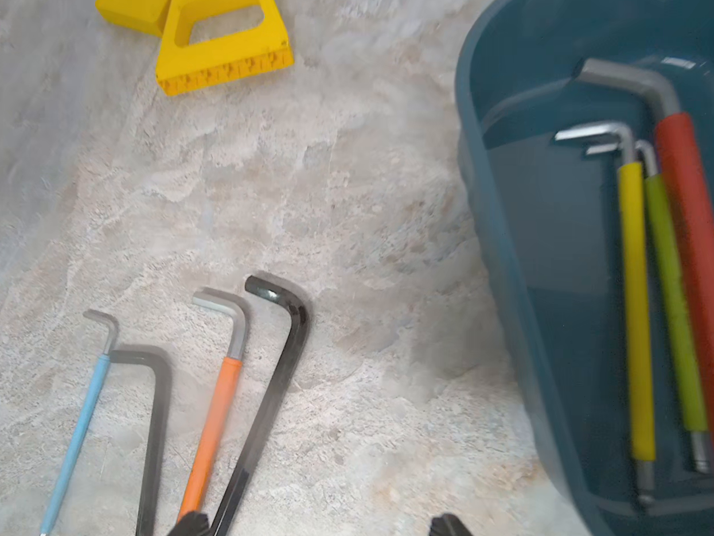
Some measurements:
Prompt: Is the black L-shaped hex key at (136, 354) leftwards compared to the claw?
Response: yes

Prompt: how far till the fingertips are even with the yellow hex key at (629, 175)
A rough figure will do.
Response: ~16 cm

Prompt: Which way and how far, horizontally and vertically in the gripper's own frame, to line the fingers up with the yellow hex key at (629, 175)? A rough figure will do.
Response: 17 cm to the right, then 5 cm up

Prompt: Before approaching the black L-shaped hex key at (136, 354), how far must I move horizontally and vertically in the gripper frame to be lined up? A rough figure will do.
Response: 12 cm to the left, then 6 cm down

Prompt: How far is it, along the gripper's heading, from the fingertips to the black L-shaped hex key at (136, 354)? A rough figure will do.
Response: ~15 cm

